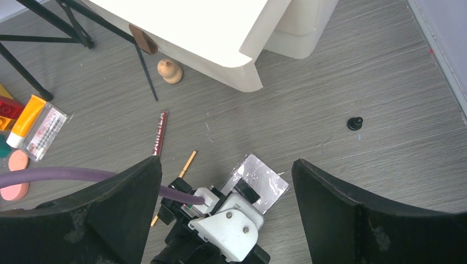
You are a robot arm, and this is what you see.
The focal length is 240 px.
If I push the red-and-silver pencil at pixel (162, 118) from its left side, will it move away from the centre or toward the centre of the photo?
toward the centre
In the camera's view, would moving the gripper a little to the left bring it sideways nearer to the small tan knob at pixel (169, 70)?
yes
If someone wants the gripper to touch the red-and-silver pencil at pixel (162, 118), which way, left or right, should they move it in the camera's view?
left
